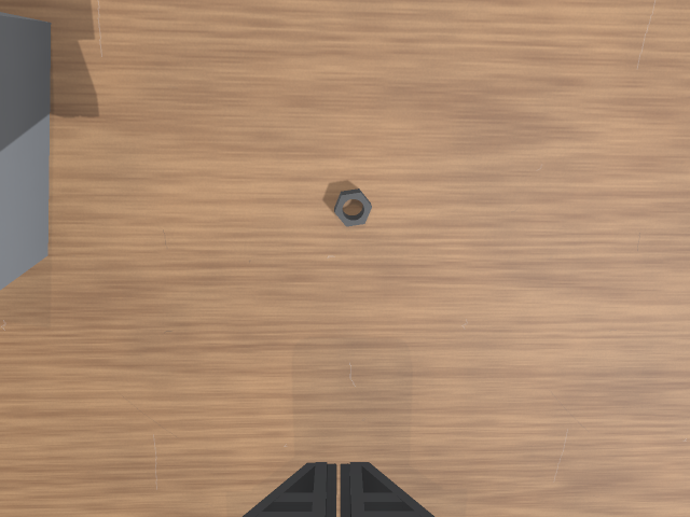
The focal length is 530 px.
What's the range from the camera to the nut at pixel (357, 218)? 21.0 cm
Report the depth value at the spot at (344, 43). 19.2 cm
Please determine whether the spot at (276, 89) is closer to the camera than the spot at (684, 274). yes
Which has the larger depth value, the spot at (563, 7) or the spot at (507, 471)? the spot at (507, 471)
what depth is the spot at (453, 379) at 24.5 cm
Checking: how far is the spot at (327, 270) from my camera right now? 22.3 cm
I want to know how far the spot at (507, 471) is from the spot at (563, 7). 20.9 cm
